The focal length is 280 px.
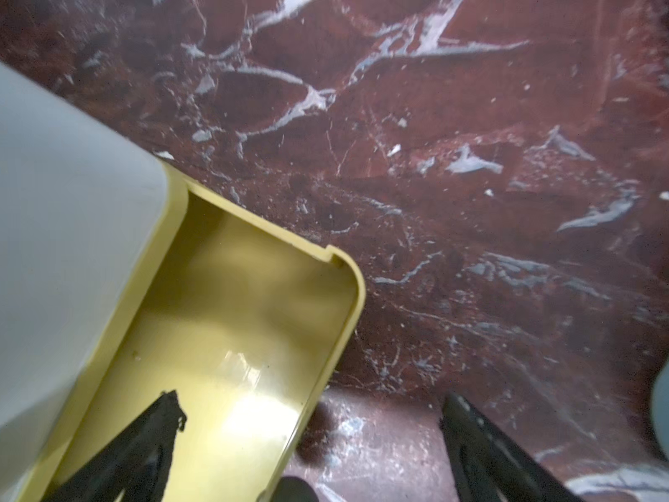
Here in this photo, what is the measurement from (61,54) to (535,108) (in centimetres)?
31.2

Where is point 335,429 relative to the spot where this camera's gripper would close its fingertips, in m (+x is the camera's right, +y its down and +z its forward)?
(0.009, 0.037, 0.053)

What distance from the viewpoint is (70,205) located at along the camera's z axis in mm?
62

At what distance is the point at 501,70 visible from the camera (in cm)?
15.7

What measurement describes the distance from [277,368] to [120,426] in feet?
0.317

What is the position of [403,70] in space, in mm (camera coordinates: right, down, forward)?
(38, -95, 162)

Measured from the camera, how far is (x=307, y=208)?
0.160 metres

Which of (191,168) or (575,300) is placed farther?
(191,168)

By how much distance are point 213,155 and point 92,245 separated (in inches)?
4.45

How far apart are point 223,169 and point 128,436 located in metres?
0.135

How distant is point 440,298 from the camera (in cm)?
15.0

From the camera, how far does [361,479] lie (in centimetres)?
14.5

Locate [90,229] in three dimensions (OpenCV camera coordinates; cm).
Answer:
(-6.4, -0.5, 6.8)

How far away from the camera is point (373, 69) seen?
0.164 metres

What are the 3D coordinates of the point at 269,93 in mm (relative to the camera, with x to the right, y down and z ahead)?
(-40, -90, 169)

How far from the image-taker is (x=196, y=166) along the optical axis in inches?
6.64

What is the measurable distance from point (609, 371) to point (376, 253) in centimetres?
11.4

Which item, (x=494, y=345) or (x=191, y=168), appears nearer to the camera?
(x=494, y=345)

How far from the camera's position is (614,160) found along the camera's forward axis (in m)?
0.149

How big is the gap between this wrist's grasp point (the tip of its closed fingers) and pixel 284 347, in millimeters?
57

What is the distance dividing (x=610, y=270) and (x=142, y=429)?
198 millimetres

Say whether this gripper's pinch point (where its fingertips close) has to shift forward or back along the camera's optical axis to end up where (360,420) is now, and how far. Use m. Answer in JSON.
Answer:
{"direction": "forward", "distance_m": 0.052}

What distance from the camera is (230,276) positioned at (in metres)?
0.153

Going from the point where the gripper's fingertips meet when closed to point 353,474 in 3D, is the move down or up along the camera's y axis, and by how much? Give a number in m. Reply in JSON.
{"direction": "down", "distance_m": 0.056}
